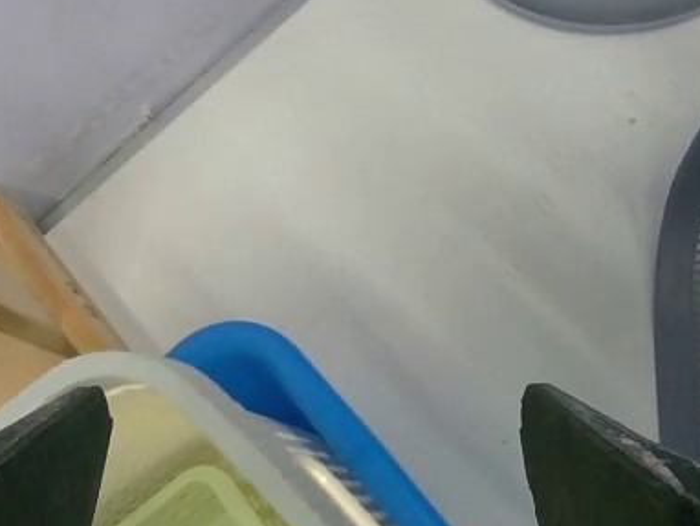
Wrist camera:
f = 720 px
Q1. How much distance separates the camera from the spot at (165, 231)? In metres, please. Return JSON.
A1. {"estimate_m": 0.516}

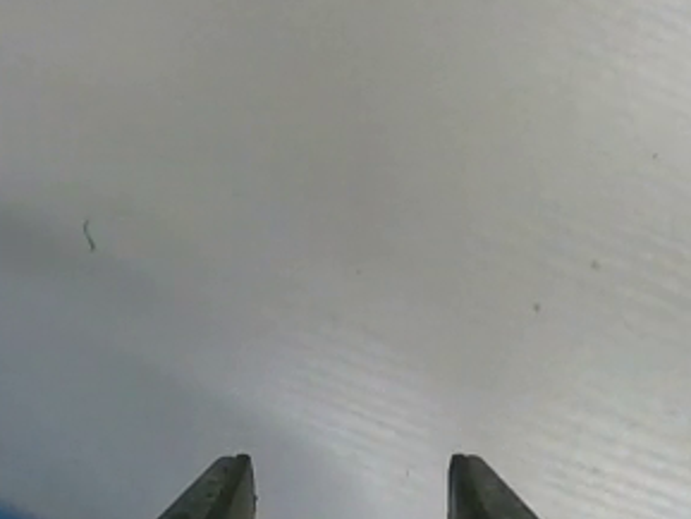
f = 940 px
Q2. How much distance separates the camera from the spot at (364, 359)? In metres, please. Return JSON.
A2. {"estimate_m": 0.283}

